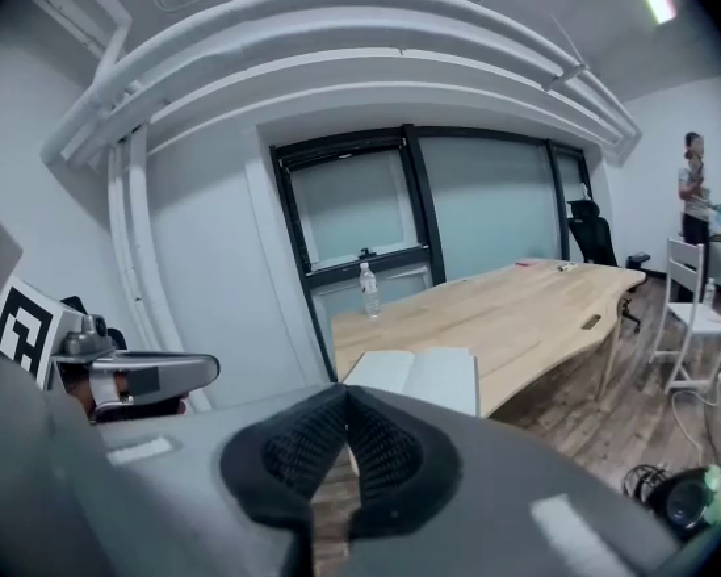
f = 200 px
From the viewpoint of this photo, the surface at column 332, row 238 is 129.6 cm away.
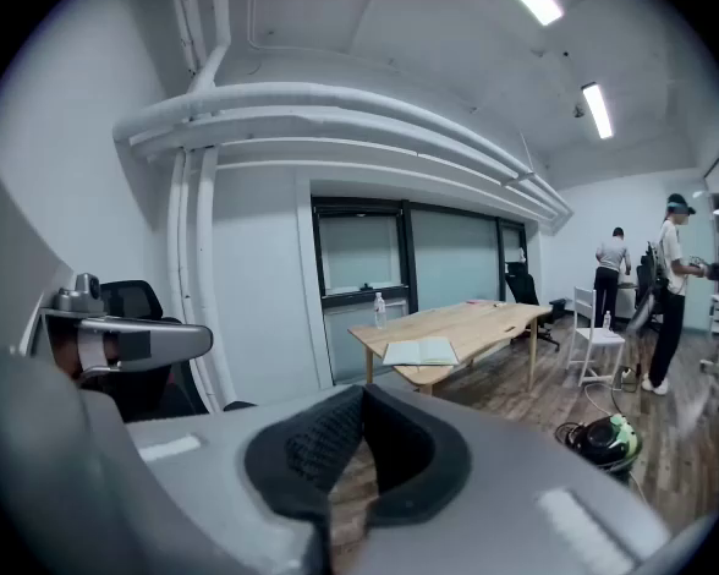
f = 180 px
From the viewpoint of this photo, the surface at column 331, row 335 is 162.6 cm away.
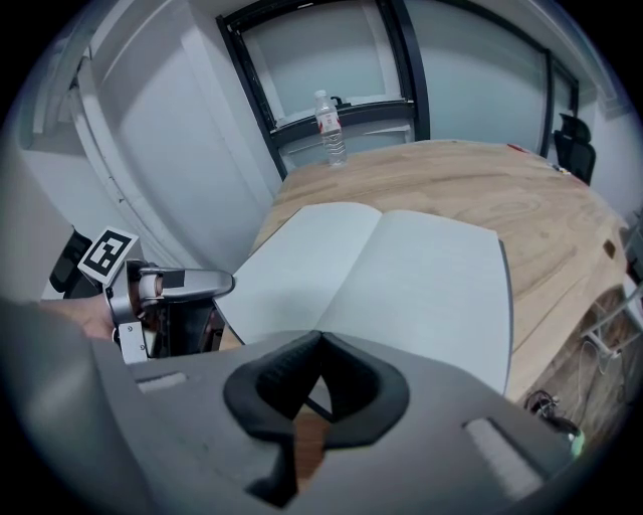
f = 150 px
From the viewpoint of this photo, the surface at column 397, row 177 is 27.2 cm away.
